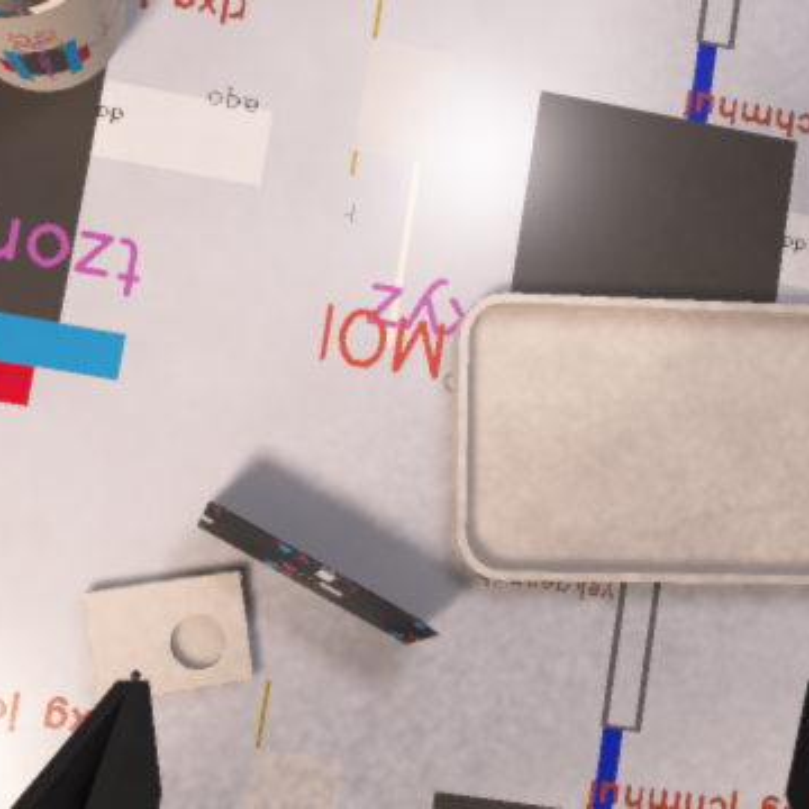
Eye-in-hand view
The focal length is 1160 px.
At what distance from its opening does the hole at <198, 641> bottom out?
6 millimeters

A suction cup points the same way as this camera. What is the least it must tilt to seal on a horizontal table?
9 deg

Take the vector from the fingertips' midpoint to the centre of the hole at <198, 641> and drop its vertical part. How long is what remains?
55 millimeters

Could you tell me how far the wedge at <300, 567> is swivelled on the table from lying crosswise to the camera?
30 deg

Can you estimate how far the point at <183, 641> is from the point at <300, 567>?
62 millimeters

